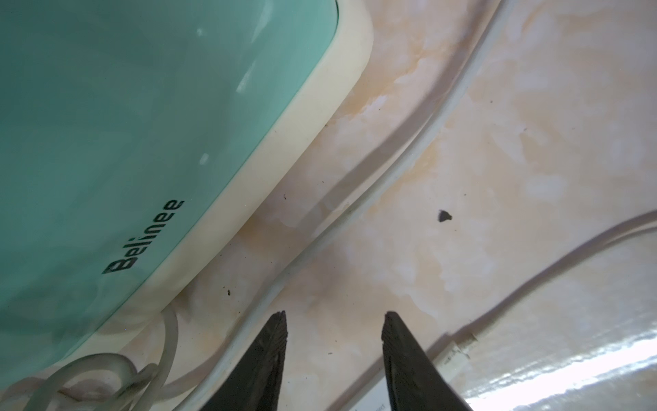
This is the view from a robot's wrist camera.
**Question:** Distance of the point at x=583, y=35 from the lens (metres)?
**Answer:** 0.111

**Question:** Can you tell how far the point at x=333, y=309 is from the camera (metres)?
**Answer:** 0.134

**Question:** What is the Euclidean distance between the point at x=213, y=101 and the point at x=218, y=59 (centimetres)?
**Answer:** 1.3

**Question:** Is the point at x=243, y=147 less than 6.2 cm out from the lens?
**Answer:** nope

